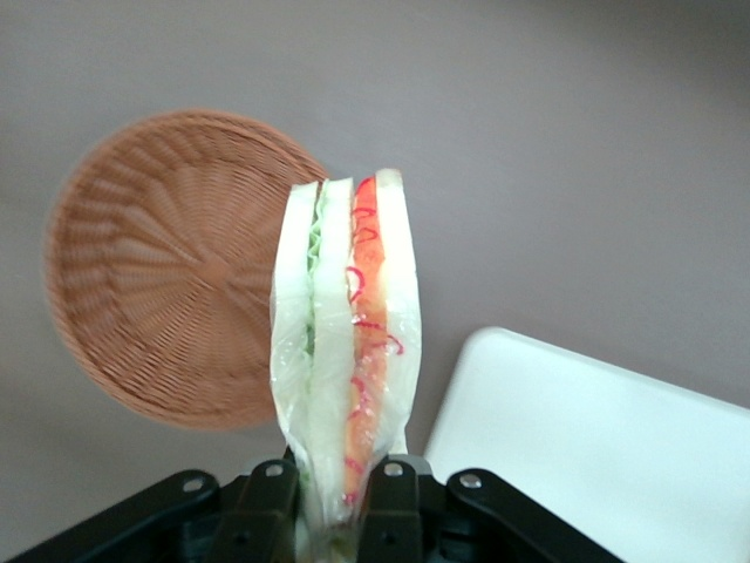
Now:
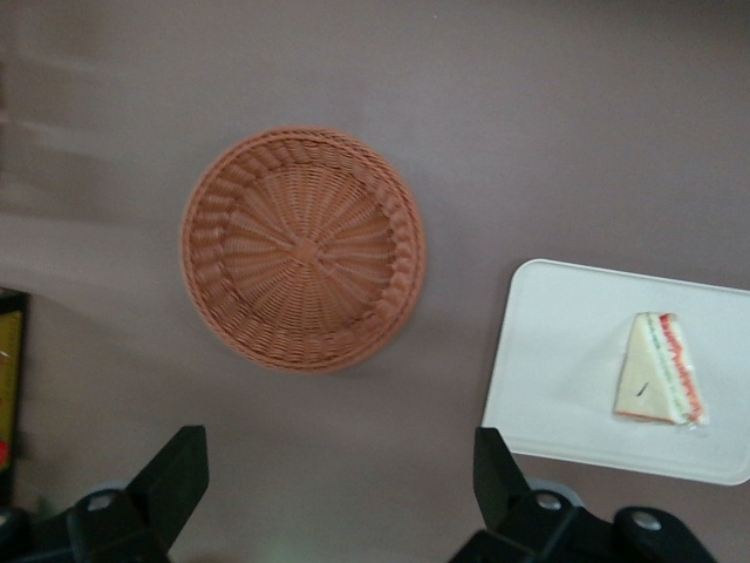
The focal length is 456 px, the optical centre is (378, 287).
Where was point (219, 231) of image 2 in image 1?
[108, 227]
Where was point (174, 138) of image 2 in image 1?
[70, 100]
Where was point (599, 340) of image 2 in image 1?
[558, 436]
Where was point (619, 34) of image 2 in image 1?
[633, 77]
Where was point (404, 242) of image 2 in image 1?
hidden
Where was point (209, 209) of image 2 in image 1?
[93, 196]
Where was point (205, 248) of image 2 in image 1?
[83, 245]
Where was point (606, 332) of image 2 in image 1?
[567, 427]
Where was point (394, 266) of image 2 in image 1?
hidden
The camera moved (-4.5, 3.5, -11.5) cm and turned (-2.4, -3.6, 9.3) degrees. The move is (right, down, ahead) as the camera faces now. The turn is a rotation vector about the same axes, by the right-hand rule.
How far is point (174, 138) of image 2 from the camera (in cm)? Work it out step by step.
Match in image 1: (70, 100)
Lens distortion: small
Corrected for the turn = (70, 100) rotated by (2.4, 3.6, -9.3) degrees = (79, 135)
Parallax in x = 79 - 174 = -95 px
Pixels from centre = 79 - 378 = -299 px
Depth = (focal length * move right - pixels from centre * move ahead) / parallax = (456 * (-4.5) - (-299) * (-11.5)) / (-95) = (-2052 - 3438.5) / (-95) = -5490.5 / (-95) = 57.8 cm
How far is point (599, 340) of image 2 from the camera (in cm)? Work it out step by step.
Match in image 1: (558, 436)
Lens distortion: small
Corrected for the turn = (558, 436) rotated by (2.4, 3.6, -9.3) degrees = (610, 385)
Parallax in y = 385 - 340 = 45 px
Pixels from centre = 385 - 287 = 98 px
Depth = (focal length * move down - pixels from centre * move ahead) / parallax = (456 * 3.5 - 98 * (-11.5)) / 45 = (1596 - (-1127)) / 45 = 2723 / 45 = 60.5 cm
